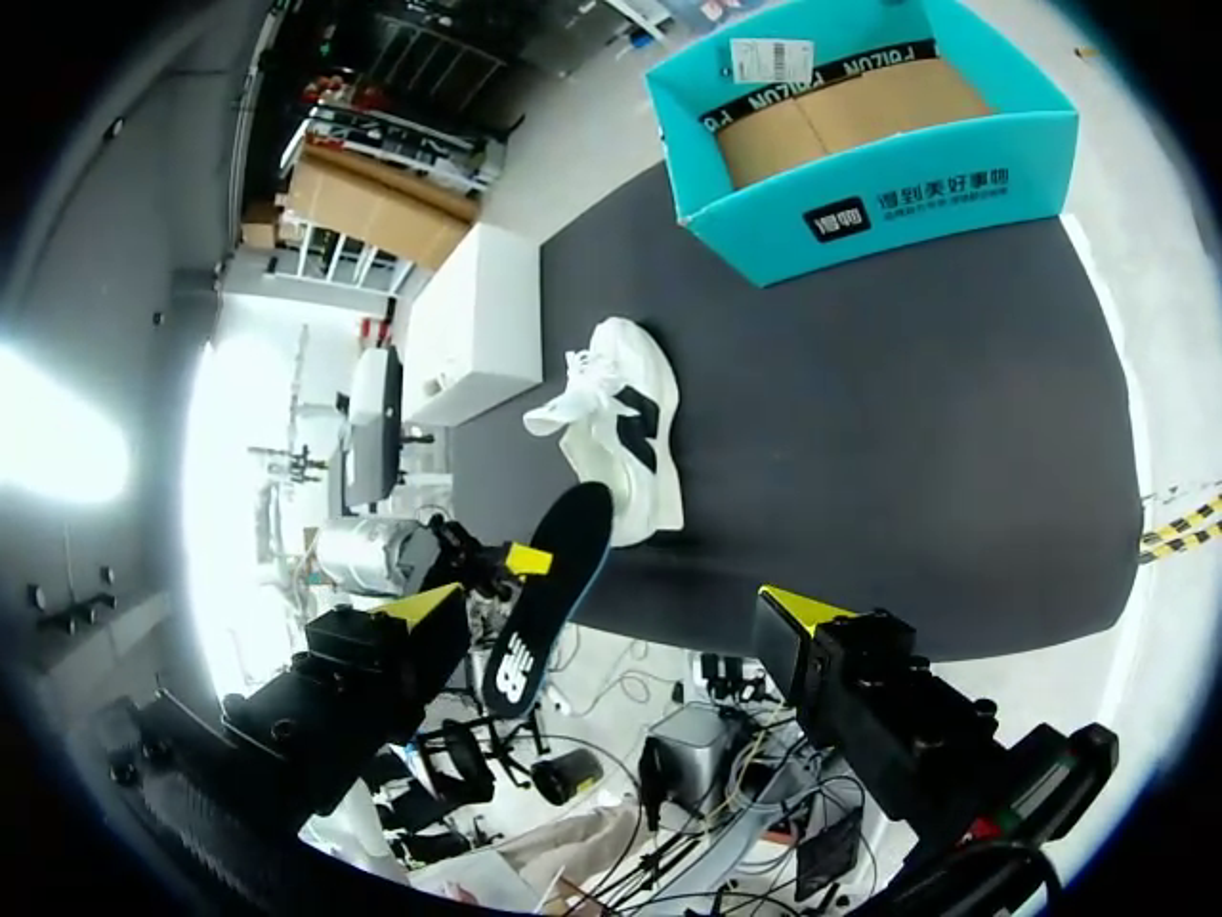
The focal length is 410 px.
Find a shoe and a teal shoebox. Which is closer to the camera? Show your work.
Shoe: at (617, 405), depth ≈ 45.1 cm
Teal shoebox: at (808, 170), depth ≈ 22.3 cm
Compare the depths: 22.3 < 45.1
Closer: teal shoebox
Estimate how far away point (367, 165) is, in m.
2.210
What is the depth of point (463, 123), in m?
2.635
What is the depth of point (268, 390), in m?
3.400
